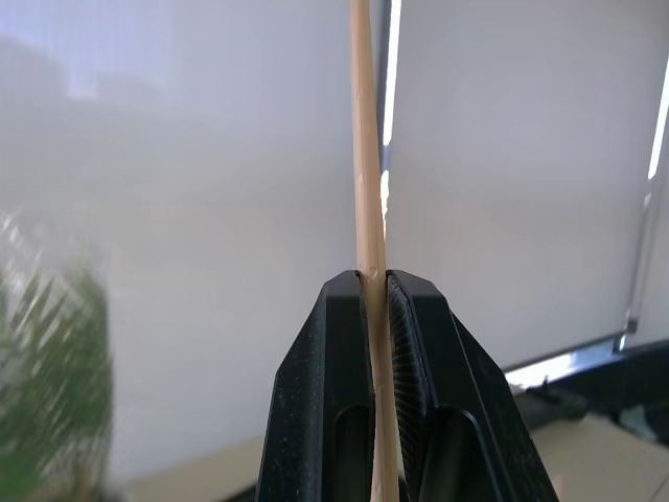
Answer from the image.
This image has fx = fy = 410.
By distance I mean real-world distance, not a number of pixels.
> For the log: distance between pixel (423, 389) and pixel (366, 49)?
0.088 meters
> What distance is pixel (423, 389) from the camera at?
Maybe 0.063 meters.
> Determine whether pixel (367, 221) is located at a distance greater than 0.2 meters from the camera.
No
